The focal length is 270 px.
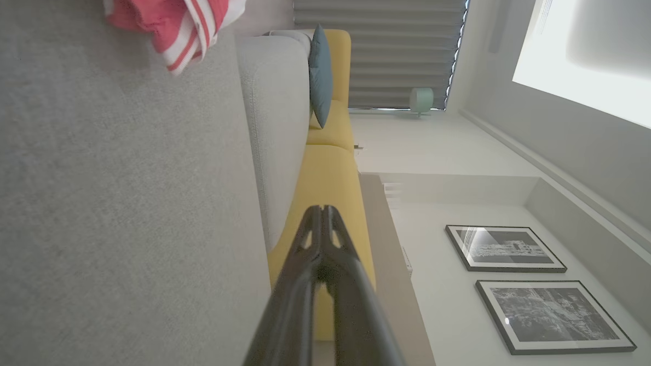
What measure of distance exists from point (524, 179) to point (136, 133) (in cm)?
259.7

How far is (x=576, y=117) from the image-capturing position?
2.073 m

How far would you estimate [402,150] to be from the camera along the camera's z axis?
8.309 ft

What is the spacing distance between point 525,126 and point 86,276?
129.64 inches

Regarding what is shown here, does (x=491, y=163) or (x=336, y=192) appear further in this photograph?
(x=491, y=163)

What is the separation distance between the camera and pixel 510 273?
62.32 inches

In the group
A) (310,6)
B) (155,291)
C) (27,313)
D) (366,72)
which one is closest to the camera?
(27,313)

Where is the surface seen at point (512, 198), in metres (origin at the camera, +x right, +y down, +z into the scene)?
(1.556, 0.132, 2.214)

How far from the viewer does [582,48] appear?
6.754ft

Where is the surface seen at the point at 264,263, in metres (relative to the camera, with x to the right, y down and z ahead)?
(-0.122, 0.163, 0.530)

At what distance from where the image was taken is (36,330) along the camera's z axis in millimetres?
111

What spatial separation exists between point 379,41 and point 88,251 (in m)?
3.876

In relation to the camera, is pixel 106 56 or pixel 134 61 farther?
pixel 134 61

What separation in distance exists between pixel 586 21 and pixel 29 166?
316.1 centimetres

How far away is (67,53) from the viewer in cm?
12.2

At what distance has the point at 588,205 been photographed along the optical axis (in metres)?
1.803

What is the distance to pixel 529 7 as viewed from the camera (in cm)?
261.6

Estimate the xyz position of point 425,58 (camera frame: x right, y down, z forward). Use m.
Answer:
(1.299, -1.625, 3.525)

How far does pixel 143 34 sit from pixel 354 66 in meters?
3.757

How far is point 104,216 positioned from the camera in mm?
146

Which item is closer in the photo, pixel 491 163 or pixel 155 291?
pixel 155 291

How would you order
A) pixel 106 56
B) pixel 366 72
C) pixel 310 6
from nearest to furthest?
pixel 106 56, pixel 310 6, pixel 366 72

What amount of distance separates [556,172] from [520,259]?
95.8 cm
